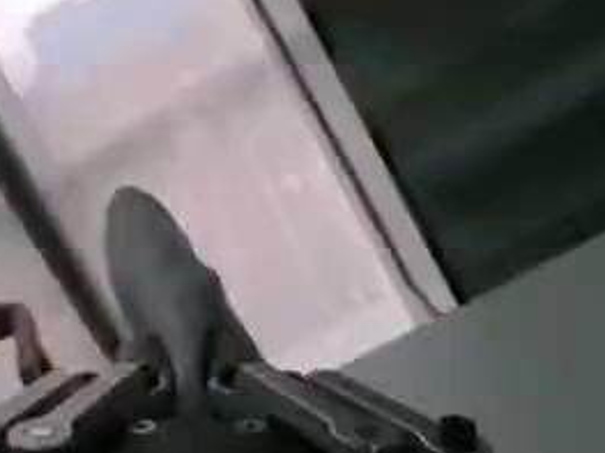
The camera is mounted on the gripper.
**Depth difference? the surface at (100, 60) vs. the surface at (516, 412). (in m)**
The surface at (100, 60) is farther from the camera than the surface at (516, 412) by 1.10m.

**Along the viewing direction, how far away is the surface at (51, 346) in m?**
The distance from the camera to the surface at (51, 346) is 1.87m.

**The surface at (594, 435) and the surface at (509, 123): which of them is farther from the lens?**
Of the two, the surface at (594, 435) and the surface at (509, 123), the farther is the surface at (509, 123).

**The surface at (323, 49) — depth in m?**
Relative to the camera, the surface at (323, 49) sits at a depth of 1.04m.

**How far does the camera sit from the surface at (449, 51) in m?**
The distance between the lens and the surface at (449, 51) is 1.55m.

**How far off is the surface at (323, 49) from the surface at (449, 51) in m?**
A straight line from the surface at (449, 51) to the surface at (323, 49) would be 0.58m long.

